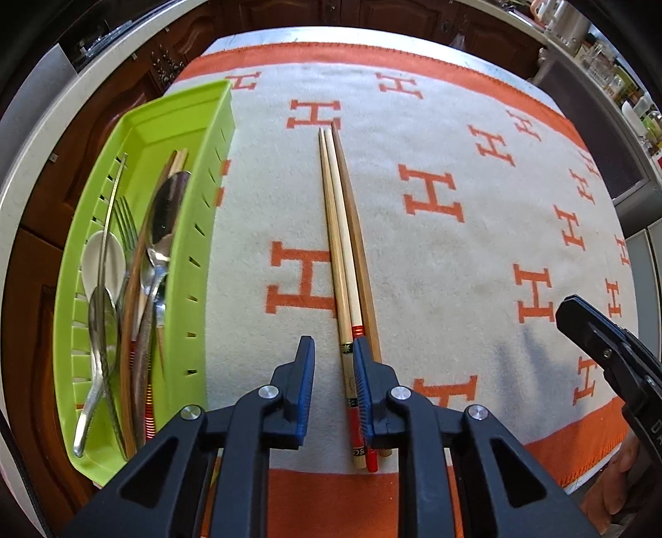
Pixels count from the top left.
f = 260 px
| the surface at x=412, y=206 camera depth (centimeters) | 16.7 |
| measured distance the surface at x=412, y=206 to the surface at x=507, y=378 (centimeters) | 14.1 |
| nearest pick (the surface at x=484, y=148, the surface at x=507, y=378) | surface at x=507, y=378 |
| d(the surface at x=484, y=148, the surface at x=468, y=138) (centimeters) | 1.8 |
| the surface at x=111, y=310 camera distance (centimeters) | 12.0 |
